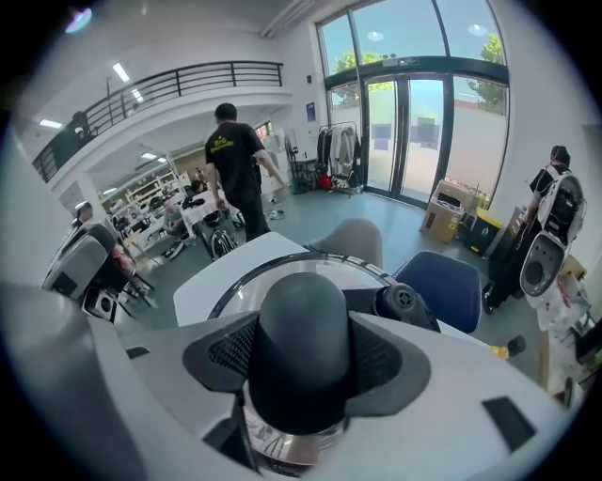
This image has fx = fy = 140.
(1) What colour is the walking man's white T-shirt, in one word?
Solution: Black
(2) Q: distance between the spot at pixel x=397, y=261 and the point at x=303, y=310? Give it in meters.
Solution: 2.1
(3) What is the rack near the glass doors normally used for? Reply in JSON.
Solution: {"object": "clothes rack", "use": "hanging clothes"}
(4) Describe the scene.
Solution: A wide fisheye view shows a bright, busy indoor workspace with a railed upper level and tall windows. A few people are around the room, one of them walking past a white table with chairs. Boxes and other items are placed along the walls, and part of a grey and black device fills the foreground.
